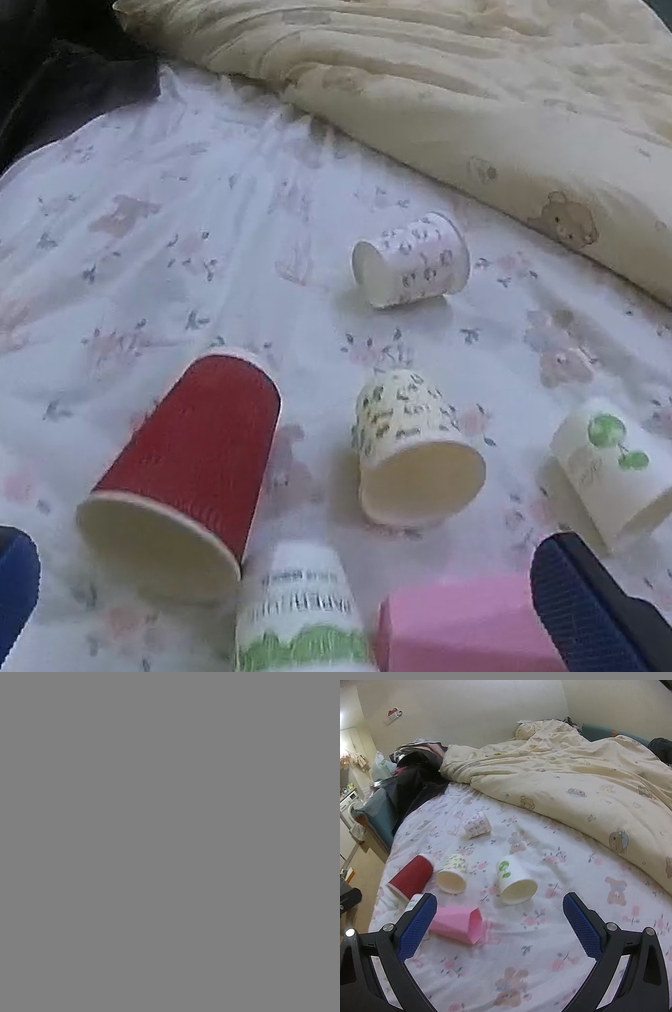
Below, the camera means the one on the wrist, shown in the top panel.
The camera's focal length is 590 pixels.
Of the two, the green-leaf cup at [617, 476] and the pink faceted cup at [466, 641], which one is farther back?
green-leaf cup
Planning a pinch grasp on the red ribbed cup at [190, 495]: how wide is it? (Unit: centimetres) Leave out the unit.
7.3
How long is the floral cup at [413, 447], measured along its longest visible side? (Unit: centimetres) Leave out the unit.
8.9
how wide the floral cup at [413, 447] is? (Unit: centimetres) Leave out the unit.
6.1
